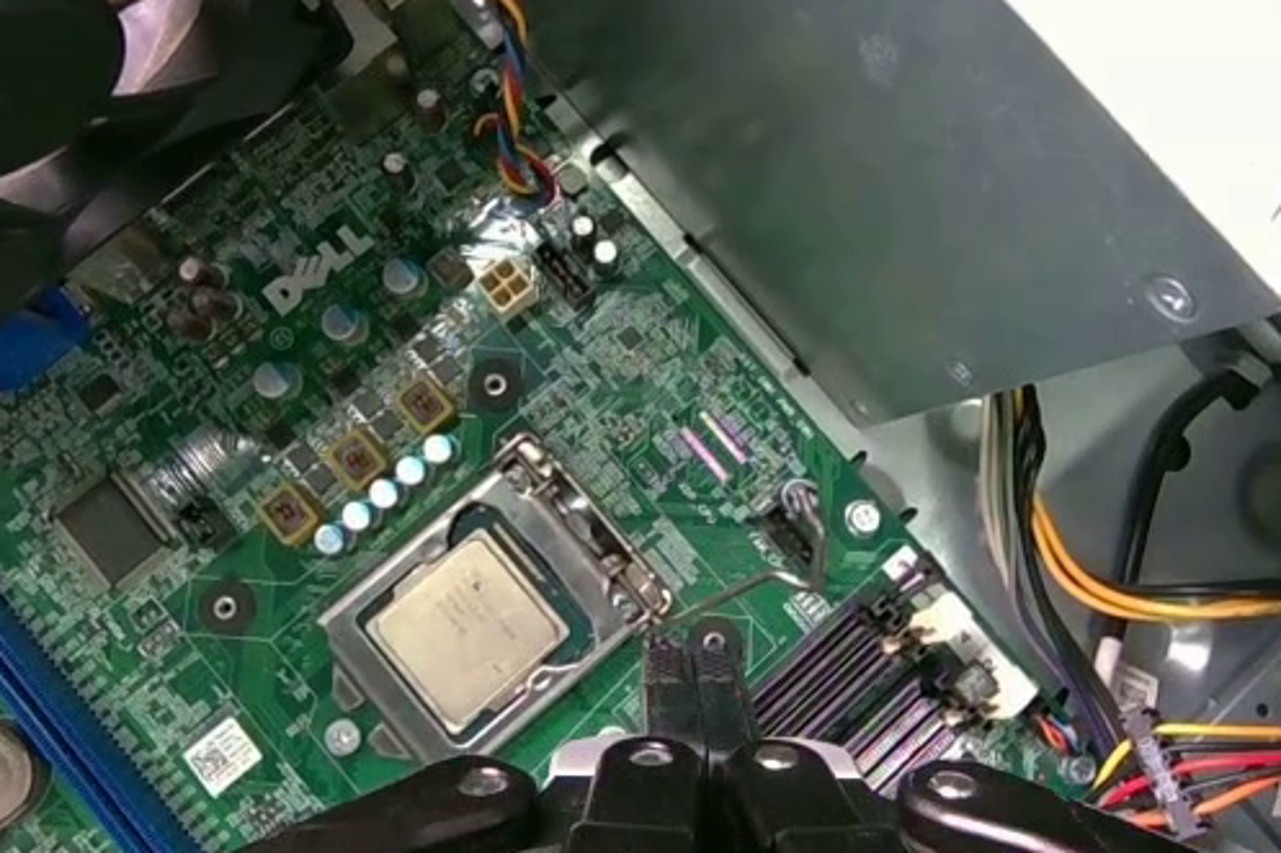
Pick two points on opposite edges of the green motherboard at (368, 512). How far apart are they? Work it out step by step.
True size ≈ 16.1 cm
Endpoints: (100, 723), (680, 268)
Size in the image = sqrt((680 - 100)^2 + (723 - 268)^2) = 737 px
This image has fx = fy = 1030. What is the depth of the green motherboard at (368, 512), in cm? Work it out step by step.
Distance = focal length * true size / size in the image = 1030 * 16.1 / 737 = 22.5 cm
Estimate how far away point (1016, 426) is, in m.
0.219
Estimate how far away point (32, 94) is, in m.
0.139
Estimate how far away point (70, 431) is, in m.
0.224
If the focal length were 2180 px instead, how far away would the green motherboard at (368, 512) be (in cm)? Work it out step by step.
Distance = focal length * true size / size in the image = 2180 * 16.1 / 737 = 47.6 cm
